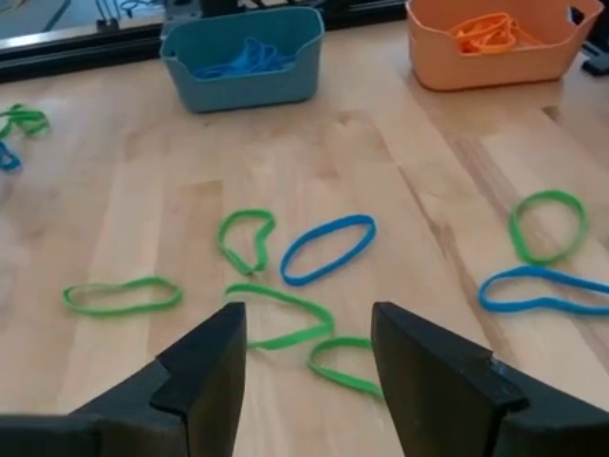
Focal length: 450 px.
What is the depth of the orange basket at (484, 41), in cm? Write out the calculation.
Actual span ≈ 14.4 cm
Opposite edges: (410, 45), (580, 45)
Apparent span = 580 − 410 = 170 px
Depth = focal length × actual span ÷ apparent span = 450 × 14.4 ÷ 170 = 38.1 cm
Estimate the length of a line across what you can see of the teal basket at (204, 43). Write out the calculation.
Actual span ≈ 14.1 cm
Opposite edges: (168, 69), (320, 50)
Apparent span = √((320 − 168)² + (69 − 50)²) = 153 px
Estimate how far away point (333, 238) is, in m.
0.302
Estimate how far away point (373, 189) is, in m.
0.334
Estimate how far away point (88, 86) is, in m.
0.531
